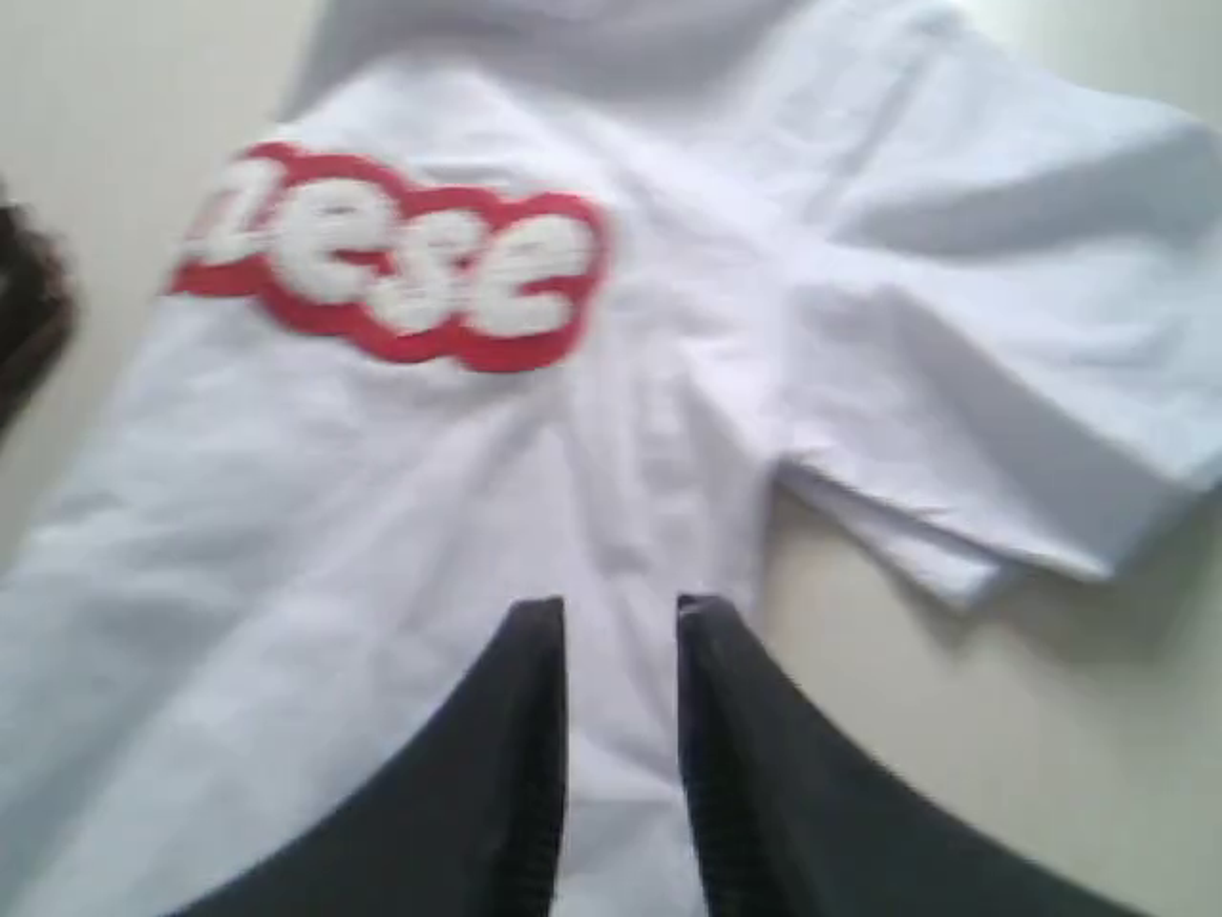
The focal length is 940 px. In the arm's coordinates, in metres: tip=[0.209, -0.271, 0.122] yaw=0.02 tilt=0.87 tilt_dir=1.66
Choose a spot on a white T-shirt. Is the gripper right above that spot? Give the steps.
White T-shirt: pixel (558, 272)
Spot straight below the gripper: (660, 808)
Gap right in the image ≈ -0.030 m
Gap up in the image ≈ 0.168 m
Image right, in the arm's axes = (cos(yaw), sin(yaw)) = (cos(0.02), sin(0.02)) = (1.000, 0.020)
Image up, in the arm's axes = (-sin(yaw), cos(yaw)) = (-0.020, 1.000)
Move = gap right × image right + gap up × image up = -0.030 × (1.000, 0.020) + 0.168 × (-0.020, 1.000) = (-0.033, 0.167) m
Goal = tip + move = (0.209, -0.271) + (-0.033, 0.167) = (0.176, -0.104) m
Distance to move = √((-0.033)² + 0.167²) = 0.170 m
Lined up (within 0.02 m)? 0.170 ≥ 0.02, so no
